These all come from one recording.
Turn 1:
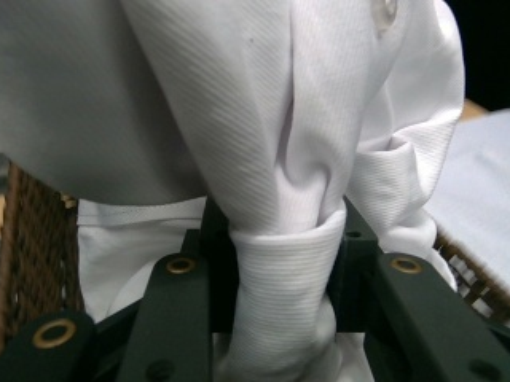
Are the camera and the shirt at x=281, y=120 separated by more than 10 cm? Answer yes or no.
no
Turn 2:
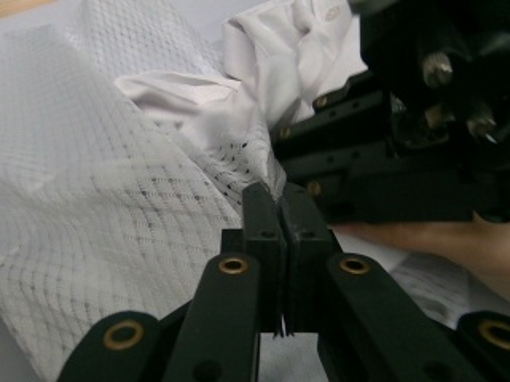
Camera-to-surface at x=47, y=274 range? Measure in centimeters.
15.7
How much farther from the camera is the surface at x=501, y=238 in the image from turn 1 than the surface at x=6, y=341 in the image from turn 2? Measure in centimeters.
23.2
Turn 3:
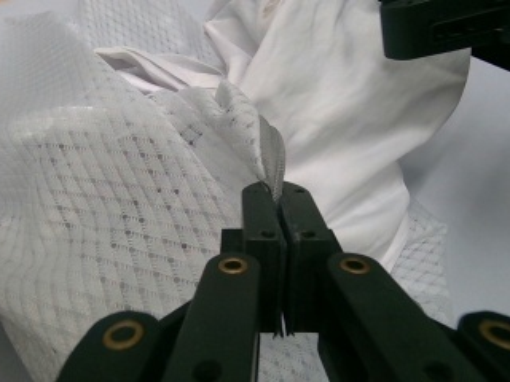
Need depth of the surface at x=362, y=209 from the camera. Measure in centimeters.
18.3
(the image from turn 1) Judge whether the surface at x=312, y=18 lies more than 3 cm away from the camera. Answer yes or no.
yes
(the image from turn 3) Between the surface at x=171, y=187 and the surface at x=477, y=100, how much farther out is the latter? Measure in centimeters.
14.3
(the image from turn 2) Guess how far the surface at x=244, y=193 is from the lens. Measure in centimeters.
10.5
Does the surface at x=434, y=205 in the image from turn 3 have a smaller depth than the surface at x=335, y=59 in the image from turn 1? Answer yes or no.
no
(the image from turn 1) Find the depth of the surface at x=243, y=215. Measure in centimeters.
6.8
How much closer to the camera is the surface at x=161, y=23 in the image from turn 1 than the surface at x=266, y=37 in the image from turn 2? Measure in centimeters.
17.8
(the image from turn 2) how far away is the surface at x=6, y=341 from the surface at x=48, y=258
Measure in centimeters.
4.0
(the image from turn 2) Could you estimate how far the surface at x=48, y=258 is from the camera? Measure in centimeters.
16.4
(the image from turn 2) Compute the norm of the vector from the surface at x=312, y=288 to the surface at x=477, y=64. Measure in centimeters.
6.9
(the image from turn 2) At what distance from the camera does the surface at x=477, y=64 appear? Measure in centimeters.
8.9
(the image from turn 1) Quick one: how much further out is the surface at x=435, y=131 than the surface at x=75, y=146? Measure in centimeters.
5.2
